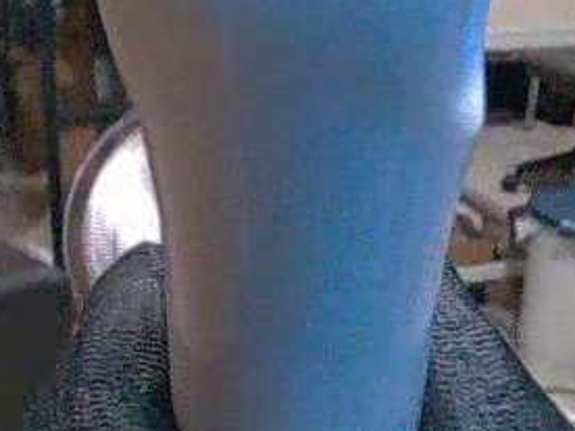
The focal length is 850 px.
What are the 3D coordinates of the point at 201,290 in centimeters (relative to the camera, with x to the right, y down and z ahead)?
(-0.6, 0.5, 6.1)

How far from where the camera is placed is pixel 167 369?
68 millimetres

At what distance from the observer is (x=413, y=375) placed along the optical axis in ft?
0.198

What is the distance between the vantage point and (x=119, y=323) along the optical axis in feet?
0.233

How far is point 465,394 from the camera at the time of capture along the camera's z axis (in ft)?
0.232

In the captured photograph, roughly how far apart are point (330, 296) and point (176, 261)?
0.012m

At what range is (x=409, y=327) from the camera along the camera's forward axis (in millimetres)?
59

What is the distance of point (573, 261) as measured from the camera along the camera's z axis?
1.367 meters

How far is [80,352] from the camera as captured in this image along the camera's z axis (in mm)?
71

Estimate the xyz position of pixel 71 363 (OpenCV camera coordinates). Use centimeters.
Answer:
(-1.8, 1.3, 7.1)

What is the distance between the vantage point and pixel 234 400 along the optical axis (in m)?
0.061
